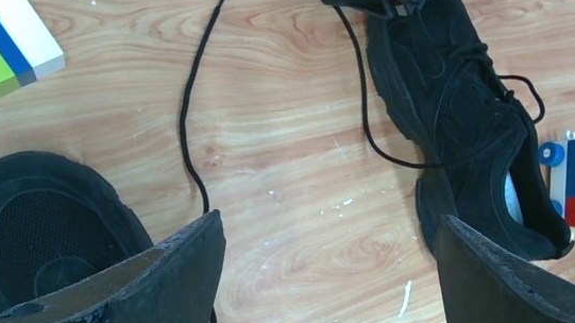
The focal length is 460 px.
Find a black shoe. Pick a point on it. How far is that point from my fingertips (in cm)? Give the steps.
Where the fingertips would meet: at (329, 223), depth ≈ 14.9 cm
Black shoe: at (455, 111), depth ≈ 36.8 cm
Ahead = object depth - fingertip depth = 36.8 - 14.9 = 21.9 cm
Right of the fingertips ≈ 9.9 cm
Down from the fingertips ≈ -6.4 cm
Total distance = sqrt(ahead^2 + right^2 + down^2) = sqrt(21.9^2 + 9.9^2 + (-6.4)^2) = 24.9 cm
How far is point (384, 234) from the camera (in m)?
0.41
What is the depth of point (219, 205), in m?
0.35
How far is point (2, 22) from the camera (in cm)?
26.1
